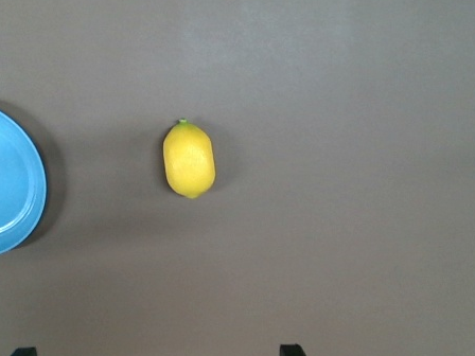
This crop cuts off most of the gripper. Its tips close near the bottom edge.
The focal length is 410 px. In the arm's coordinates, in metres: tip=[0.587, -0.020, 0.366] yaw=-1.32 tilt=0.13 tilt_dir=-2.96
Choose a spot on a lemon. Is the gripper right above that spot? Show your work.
Lemon: at (189, 159)
Spot straight below the gripper: (177, 185)
Offset right in the picture ≈ 0.015 m
Offset up in the picture ≈ 0.030 m
Picture right, in the arm's axes = (cos(yaw), sin(yaw)) = (cos(-1.32), sin(-1.32)) = (0.248, -0.969)
Picture up, in the arm's axes = (-sin(yaw), cos(yaw)) = (0.969, 0.248)
Move = offset right * picture right + offset up * picture up = 0.015 * (0.248, -0.969) + 0.030 * (0.969, 0.248) = (0.033, -0.007) m
New position = tip + move = (0.587, -0.020) + (0.033, -0.007) = (0.620, -0.027) m
Distance to move = sqrt(0.033^2 + (-0.007)^2) = 0.034 m
Lined up (within 0.02 m)? 0.034 >= 0.02, so no
